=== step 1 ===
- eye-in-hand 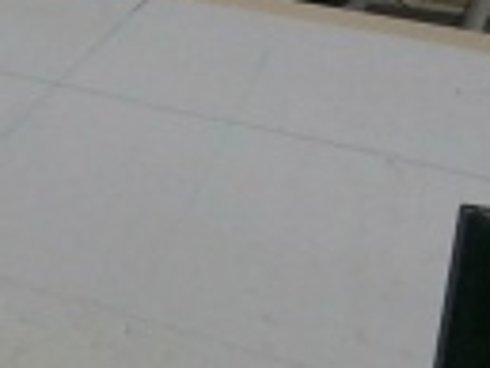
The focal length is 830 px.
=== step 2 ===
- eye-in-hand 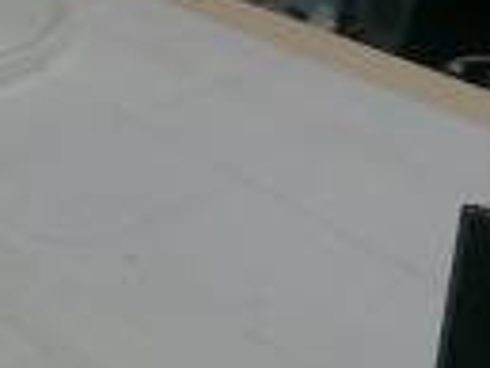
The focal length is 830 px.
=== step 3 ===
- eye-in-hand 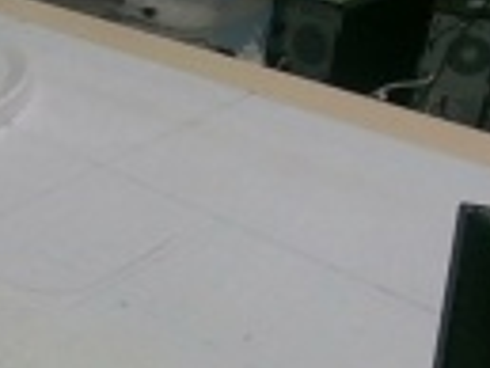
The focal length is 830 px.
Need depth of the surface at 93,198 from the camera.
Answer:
14.7 in
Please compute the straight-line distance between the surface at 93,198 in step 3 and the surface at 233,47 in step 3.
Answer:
88.8 in
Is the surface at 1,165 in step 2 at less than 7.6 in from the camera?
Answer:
No
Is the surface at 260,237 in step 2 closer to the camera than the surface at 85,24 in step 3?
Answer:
Yes
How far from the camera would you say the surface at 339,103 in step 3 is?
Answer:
19.5 in
